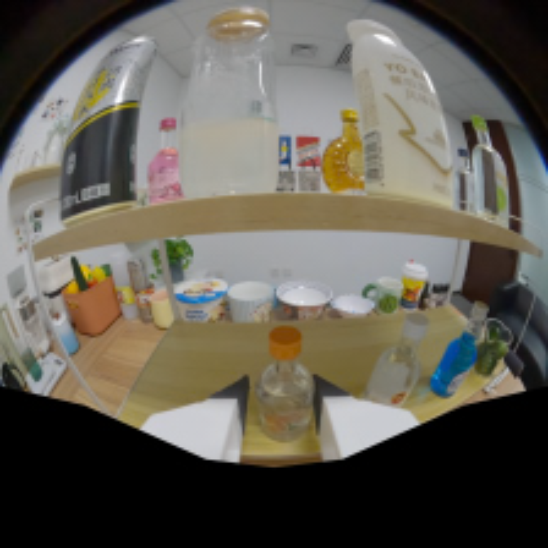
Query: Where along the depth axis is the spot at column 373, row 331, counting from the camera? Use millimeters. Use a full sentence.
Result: The camera's distance to the spot at column 373, row 331 comes out to 264 mm.
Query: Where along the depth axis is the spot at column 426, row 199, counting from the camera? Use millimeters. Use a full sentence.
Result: The camera's distance to the spot at column 426, row 199 comes out to 70 mm.
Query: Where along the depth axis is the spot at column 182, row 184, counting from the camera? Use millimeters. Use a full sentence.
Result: The camera's distance to the spot at column 182, row 184 comes out to 76 mm.
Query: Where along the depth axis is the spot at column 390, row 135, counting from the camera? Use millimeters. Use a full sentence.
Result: The camera's distance to the spot at column 390, row 135 comes out to 68 mm.
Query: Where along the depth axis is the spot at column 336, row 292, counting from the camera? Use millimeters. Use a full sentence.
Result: The camera's distance to the spot at column 336, row 292 comes out to 2085 mm.
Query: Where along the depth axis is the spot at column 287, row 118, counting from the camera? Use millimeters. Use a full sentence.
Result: The camera's distance to the spot at column 287, row 118 comes out to 1522 mm.
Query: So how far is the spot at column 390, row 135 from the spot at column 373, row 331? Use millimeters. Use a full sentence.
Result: The distance from the spot at column 390, row 135 to the spot at column 373, row 331 is 254 mm.
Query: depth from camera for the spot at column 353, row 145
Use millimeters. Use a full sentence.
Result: The z-distance from the camera to the spot at column 353, row 145 is 162 mm.
